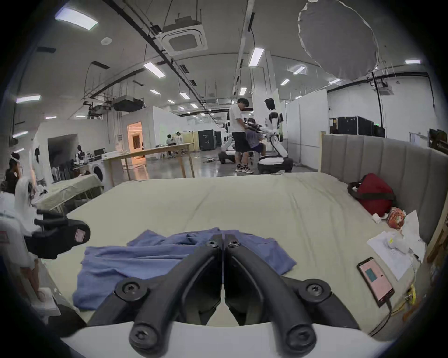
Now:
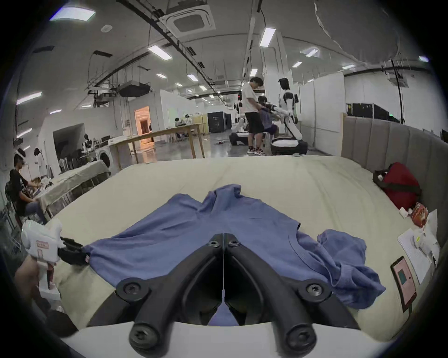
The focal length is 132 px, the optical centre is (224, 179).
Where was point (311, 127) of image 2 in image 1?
[297, 144]
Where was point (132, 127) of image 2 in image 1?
[124, 142]
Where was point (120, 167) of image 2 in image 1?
[113, 182]
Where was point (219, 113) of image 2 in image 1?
[209, 131]
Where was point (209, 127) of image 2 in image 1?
[199, 145]
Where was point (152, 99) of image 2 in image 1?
[145, 115]
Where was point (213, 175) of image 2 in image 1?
[200, 193]
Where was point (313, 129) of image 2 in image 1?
[298, 145]
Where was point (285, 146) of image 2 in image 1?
[271, 164]
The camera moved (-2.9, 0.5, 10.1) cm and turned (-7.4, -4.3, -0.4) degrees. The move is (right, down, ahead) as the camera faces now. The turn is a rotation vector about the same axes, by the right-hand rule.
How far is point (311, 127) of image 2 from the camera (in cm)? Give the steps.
Same point in image 1: (297, 144)
Lens distortion: too large to triangulate
Estimated depth ≈ 269.3 cm
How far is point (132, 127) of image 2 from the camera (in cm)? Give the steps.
Same point in image 1: (124, 142)
Lens distortion: too large to triangulate
Estimated depth ≈ 623.9 cm
